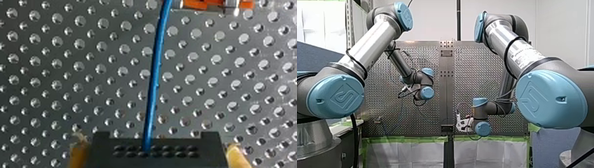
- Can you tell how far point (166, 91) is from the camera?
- 359 millimetres.
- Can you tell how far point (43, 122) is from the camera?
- 382 millimetres.
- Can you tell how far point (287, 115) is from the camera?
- 354 millimetres.
